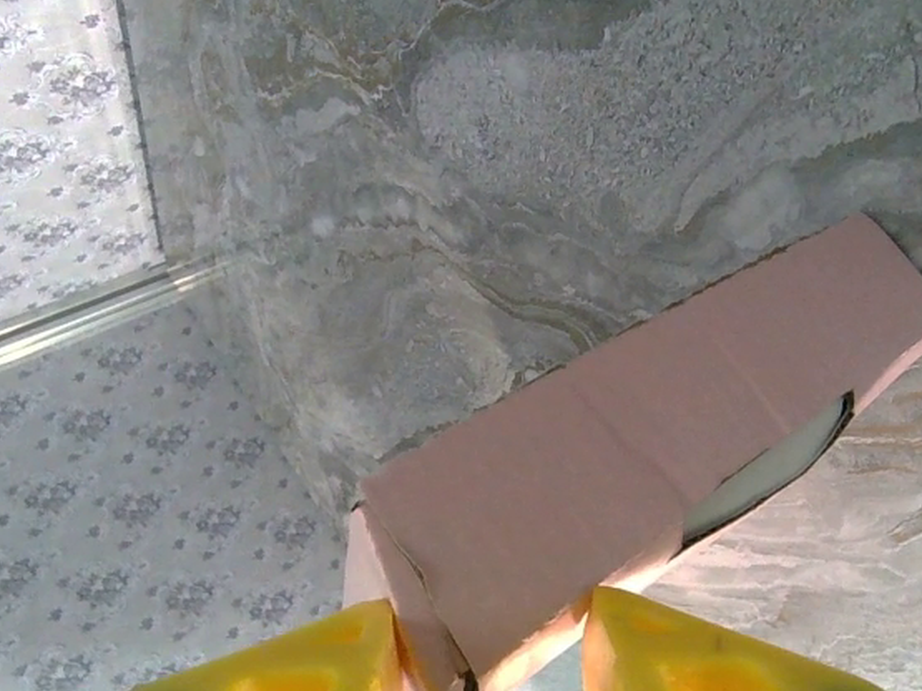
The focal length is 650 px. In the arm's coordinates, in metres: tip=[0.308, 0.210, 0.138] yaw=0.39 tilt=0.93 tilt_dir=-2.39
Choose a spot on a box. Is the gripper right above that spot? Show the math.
Box: pixel (575, 485)
Spot straight below the gripper: (498, 628)
Gap right in the picture ≈ -0.005 m (as if seen from straight overhead; perspective puts the point's pixel right of the landing spot)
Gap up in the picture ≈ 0.012 m
Picture right, in the arm's axes = (cos(yaw), sin(yaw)) = (cos(0.39), sin(0.39)) = (0.925, 0.380)
Picture up, in the arm's axes = (-sin(yaw), cos(yaw)) = (-0.380, 0.925)
Move = gap right × picture right + gap up × picture up = -0.005 × (0.925, 0.380) + 0.012 × (-0.380, 0.925) = (-0.009, 0.009) m
Goal = tip + move = (0.308, 0.210) + (-0.009, 0.009) = (0.299, 0.219) m
Length of the move = √((-0.009)² + 0.009²) = 0.013 m
Lined up (within 0.02 m)? 0.013 < 0.02, so yes
